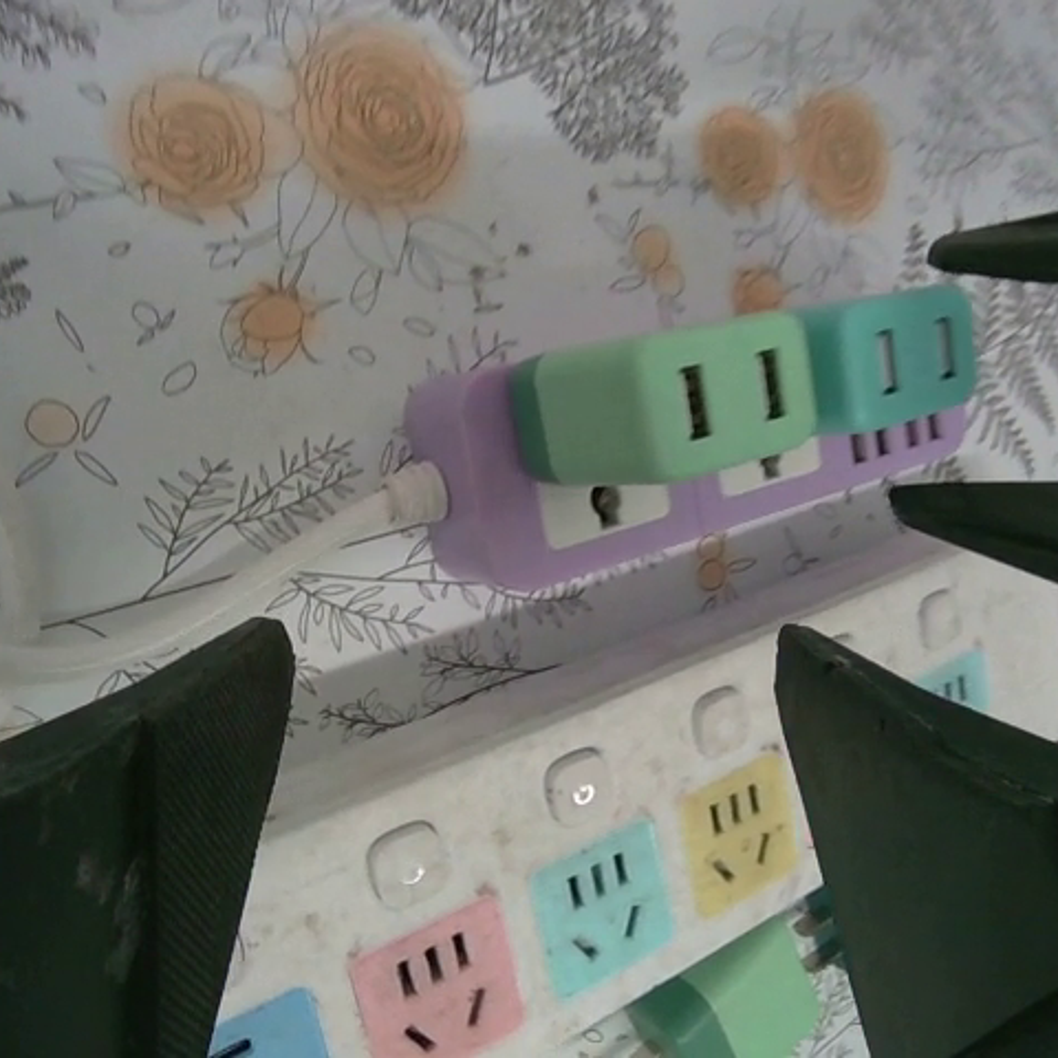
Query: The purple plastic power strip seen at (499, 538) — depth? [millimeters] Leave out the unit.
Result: 183
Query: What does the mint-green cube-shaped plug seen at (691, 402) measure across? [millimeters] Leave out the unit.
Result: 24
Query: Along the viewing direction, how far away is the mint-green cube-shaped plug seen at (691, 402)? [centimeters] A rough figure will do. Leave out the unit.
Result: 15
